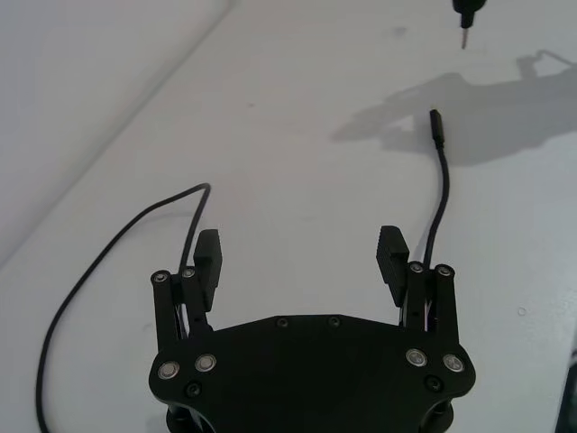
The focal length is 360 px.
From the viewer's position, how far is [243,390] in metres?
0.093

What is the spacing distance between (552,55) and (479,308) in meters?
0.240

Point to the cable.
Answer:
[444, 192]

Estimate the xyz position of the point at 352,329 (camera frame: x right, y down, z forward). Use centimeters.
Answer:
(2.0, 3.4, 11.0)

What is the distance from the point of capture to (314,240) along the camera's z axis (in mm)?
281

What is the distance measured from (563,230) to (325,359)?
208 mm

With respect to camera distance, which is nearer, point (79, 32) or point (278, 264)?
point (278, 264)

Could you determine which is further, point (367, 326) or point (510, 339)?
point (510, 339)

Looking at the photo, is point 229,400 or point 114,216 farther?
point 114,216

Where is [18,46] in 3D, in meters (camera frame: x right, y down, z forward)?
(-0.276, -0.177, 0.359)

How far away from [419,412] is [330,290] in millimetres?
167

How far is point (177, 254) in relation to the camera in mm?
322

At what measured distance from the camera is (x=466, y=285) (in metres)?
0.225

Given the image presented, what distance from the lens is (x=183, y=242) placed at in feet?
1.074

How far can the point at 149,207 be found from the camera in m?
0.369

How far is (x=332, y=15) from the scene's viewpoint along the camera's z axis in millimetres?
455

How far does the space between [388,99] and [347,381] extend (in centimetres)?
30.2

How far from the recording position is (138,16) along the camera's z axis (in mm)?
457
